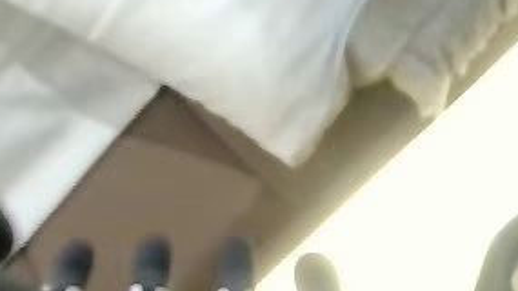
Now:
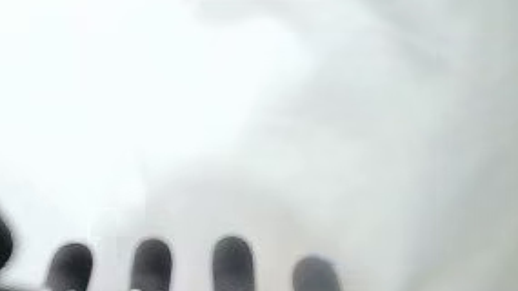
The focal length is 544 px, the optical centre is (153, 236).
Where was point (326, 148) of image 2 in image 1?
out of view
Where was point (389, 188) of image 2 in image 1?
out of view
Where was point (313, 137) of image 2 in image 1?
out of view
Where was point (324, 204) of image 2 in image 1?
out of view
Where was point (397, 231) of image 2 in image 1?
out of view
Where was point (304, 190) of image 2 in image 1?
out of view
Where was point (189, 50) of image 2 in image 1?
out of view
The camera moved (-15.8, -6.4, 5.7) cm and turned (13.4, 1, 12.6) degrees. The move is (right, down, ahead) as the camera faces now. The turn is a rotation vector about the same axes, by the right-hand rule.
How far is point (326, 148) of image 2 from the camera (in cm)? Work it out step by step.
Same point in image 1: out of view, so can't triangulate
Depth by eye: about 29.3 cm
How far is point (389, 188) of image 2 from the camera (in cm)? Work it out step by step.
Same point in image 1: out of view, so can't triangulate
Depth by eye: about 28.8 cm
